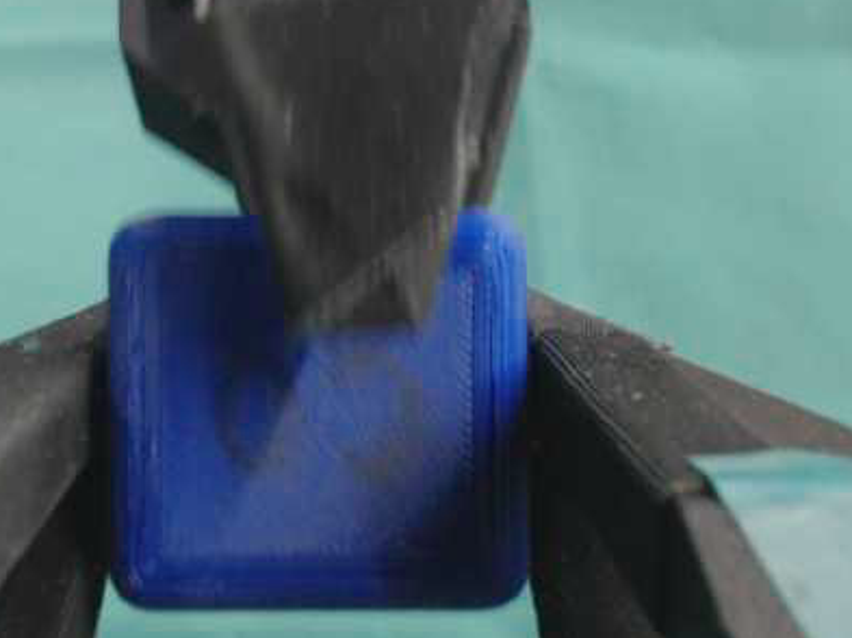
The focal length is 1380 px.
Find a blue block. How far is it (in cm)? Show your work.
Location: (334, 469)
Opposite edges: (113, 410), (517, 410)
Span in the image = 517 - 113 = 404 px
Physical span ≈ 4.3 cm
Distance from the camera = focal length · physical span / span in the image = 1380 · 4.3 / 404 = 14.7 cm
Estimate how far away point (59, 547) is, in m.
0.14
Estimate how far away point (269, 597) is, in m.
0.14
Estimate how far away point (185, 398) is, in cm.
14.6
